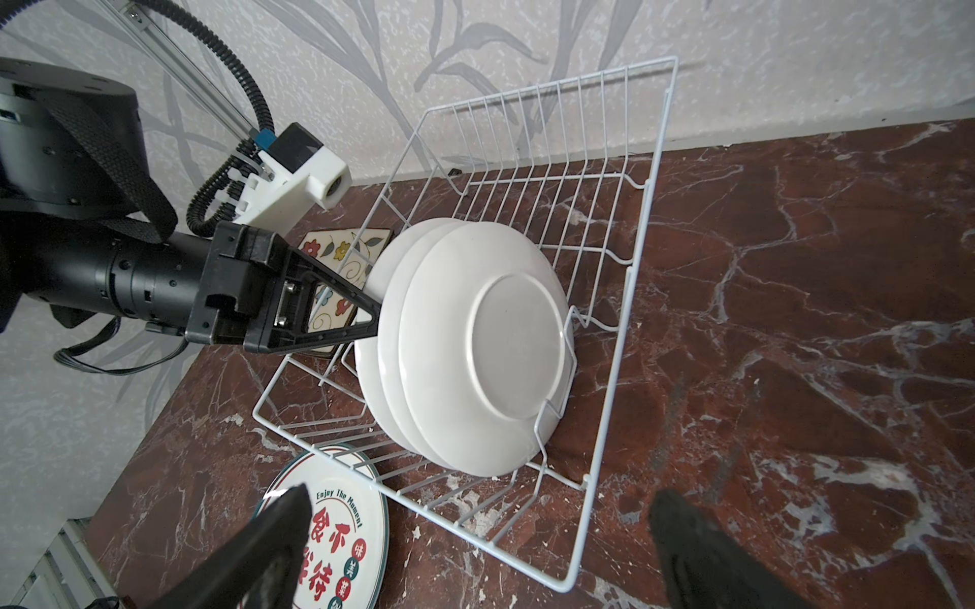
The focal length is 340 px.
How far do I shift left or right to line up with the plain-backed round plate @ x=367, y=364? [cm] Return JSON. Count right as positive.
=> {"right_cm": -8}
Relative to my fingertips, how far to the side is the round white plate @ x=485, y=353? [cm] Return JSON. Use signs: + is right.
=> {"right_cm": 1}
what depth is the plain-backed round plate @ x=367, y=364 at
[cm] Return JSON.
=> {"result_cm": 26}
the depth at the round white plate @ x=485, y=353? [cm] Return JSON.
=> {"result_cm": 25}
